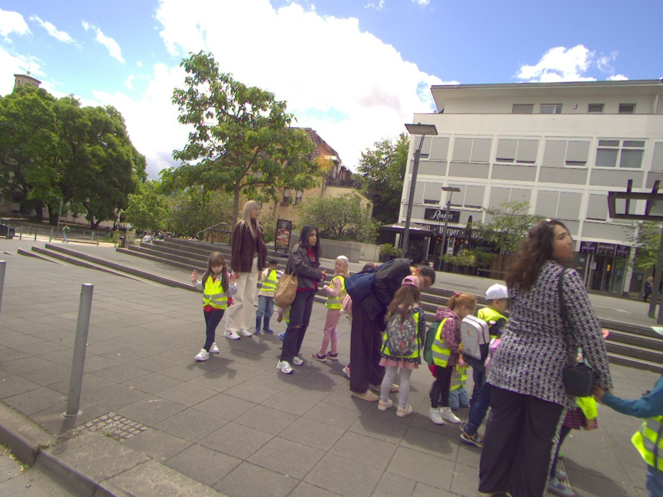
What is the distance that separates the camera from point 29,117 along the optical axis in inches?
1726

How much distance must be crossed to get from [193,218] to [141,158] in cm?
3669

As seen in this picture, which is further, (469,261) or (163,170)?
(469,261)

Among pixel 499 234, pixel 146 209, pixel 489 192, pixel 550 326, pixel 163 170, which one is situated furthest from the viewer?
pixel 146 209

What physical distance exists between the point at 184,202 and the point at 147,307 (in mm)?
28720

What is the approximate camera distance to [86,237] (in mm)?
48001

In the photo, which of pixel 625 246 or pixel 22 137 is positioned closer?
pixel 625 246

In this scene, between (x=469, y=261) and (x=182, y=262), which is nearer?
(x=182, y=262)

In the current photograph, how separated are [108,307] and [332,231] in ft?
75.3

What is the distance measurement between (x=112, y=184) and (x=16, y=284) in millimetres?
52326

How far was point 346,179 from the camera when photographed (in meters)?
38.2

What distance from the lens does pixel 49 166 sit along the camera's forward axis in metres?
52.8

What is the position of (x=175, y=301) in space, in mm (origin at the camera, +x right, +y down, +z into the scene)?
(-3054, 997, 7827)

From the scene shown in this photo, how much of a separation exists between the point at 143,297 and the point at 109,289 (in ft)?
3.47

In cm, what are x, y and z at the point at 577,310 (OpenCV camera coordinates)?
(126, 31, 215)

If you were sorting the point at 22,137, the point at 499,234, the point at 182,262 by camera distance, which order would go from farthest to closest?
the point at 22,137
the point at 499,234
the point at 182,262

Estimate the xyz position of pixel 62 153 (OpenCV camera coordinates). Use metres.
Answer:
(-31.09, -10.59, 46.16)

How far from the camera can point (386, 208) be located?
4594 centimetres

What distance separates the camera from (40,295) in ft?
22.8

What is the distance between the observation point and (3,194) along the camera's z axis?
2370 inches

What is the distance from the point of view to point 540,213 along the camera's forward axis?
28.6 m

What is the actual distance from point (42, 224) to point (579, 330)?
6572cm

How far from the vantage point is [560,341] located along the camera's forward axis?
2.24 metres
